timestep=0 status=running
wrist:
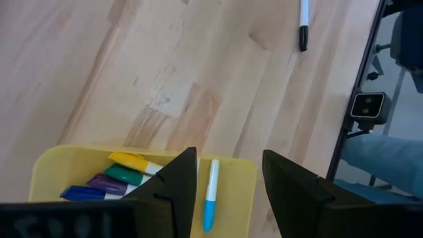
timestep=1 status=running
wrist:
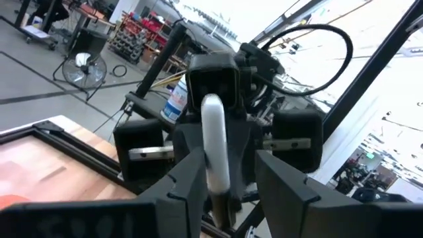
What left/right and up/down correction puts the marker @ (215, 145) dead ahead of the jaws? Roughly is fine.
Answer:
9 millimeters to the left, then 6 millimeters up
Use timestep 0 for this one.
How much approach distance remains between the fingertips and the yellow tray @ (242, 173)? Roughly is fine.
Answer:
107 millimeters
